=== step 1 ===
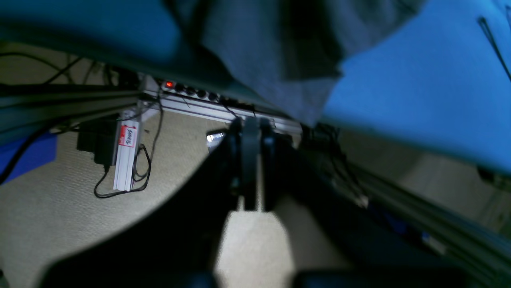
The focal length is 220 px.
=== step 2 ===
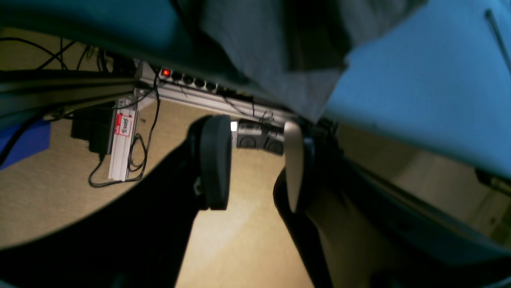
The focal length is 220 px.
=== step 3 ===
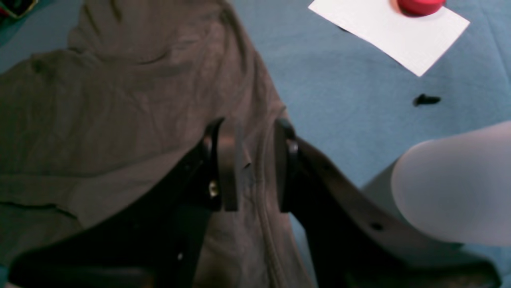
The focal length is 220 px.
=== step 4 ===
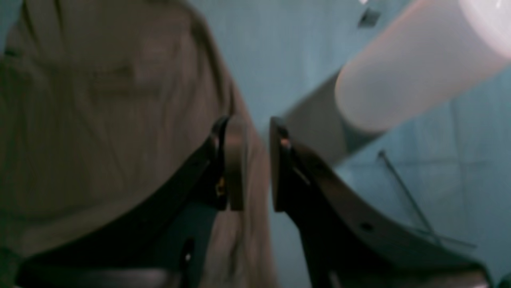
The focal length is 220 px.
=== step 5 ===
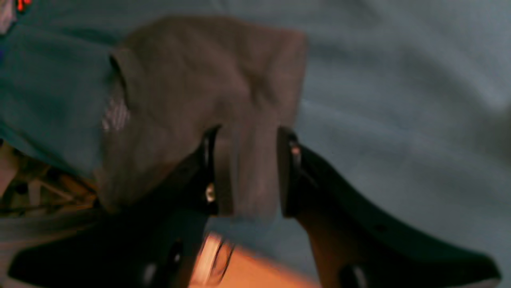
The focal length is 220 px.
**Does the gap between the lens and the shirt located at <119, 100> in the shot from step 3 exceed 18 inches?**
No.

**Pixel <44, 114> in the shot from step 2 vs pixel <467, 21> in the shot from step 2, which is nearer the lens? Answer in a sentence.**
Pixel <467, 21> in the shot from step 2 sits closer.

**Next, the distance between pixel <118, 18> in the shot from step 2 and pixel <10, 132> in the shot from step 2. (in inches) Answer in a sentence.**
The distance is about 9.1 inches.

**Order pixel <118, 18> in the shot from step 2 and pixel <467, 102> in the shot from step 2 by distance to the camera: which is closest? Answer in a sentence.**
Pixel <118, 18> in the shot from step 2 is closer.

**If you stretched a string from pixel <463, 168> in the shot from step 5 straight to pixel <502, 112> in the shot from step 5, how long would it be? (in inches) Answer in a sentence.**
It comes to 2.0 inches.

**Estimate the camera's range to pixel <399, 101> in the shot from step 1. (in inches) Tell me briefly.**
8.0 inches from the camera.

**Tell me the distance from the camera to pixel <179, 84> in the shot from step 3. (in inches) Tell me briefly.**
Looks like 9.4 inches.

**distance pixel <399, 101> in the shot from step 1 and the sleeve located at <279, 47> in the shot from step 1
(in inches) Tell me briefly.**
Just about 5.0 inches.

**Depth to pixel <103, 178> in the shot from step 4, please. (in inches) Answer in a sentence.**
Pixel <103, 178> in the shot from step 4 sits about 8.3 inches away.

